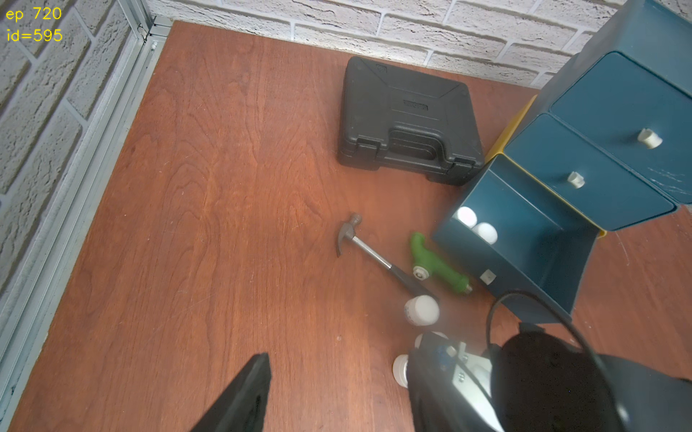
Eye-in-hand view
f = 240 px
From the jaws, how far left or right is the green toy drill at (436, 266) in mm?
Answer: Right by 138 millimetres
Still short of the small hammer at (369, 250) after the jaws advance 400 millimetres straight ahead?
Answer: No
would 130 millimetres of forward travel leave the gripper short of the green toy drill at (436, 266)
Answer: Yes
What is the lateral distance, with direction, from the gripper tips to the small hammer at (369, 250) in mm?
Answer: Right by 41 millimetres
